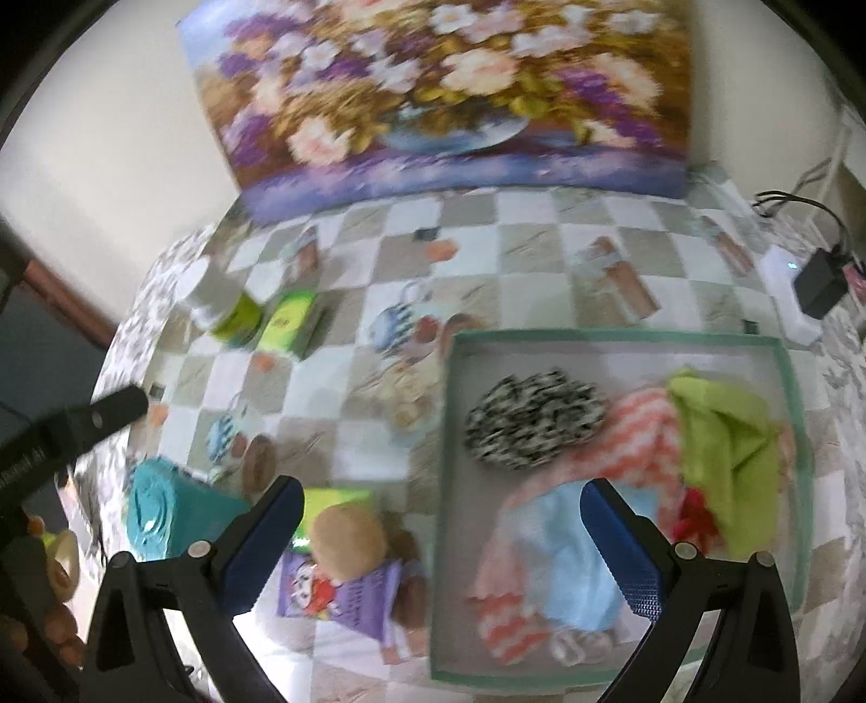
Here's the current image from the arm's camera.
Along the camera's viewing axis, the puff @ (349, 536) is 17.8 centimetres out.
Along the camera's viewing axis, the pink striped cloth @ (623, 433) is 17.9 centimetres out.
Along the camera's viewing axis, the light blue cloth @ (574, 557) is 14.1 centimetres out.
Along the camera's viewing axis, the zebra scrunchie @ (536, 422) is 18.4 centimetres out.
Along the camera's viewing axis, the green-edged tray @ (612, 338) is 21.3 centimetres out.
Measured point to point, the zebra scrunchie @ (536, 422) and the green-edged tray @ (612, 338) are 9.1 centimetres apart.
